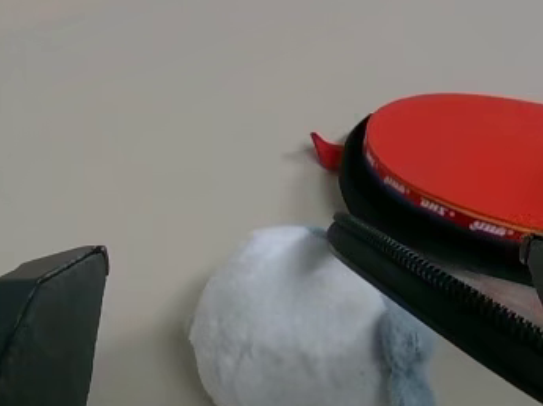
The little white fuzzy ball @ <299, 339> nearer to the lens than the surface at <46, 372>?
No
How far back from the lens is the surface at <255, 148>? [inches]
Somewhere near 13.1 in.
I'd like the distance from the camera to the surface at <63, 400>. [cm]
It's 8.1 cm away.
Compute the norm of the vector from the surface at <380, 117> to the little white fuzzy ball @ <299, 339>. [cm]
approx 16.5 cm
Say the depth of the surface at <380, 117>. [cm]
It's 30.2 cm away.
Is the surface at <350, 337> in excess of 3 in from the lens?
Yes
